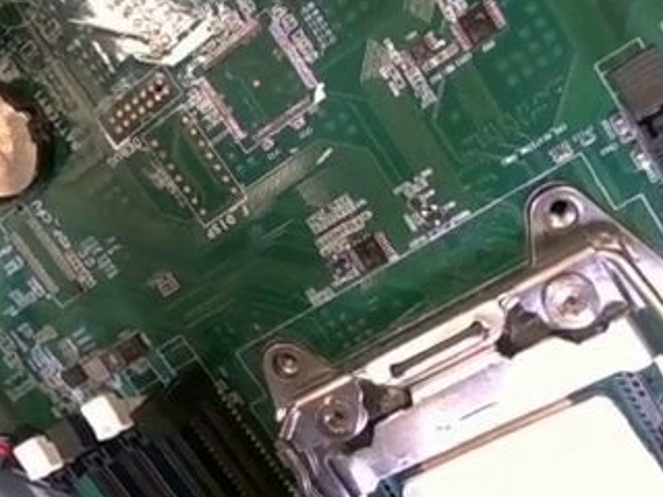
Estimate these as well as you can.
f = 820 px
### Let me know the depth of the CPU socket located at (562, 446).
Approx. 14.4 cm.

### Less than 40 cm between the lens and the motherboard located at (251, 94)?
Yes.

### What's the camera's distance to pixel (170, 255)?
Approx. 15.6 cm.

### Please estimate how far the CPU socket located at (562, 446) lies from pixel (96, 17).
Approx. 11.1 cm.

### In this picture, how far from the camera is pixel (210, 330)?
Approx. 15.9 cm.

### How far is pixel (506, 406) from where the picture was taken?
Approx. 14.5 cm.

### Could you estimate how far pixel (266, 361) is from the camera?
Approx. 15.8 cm.

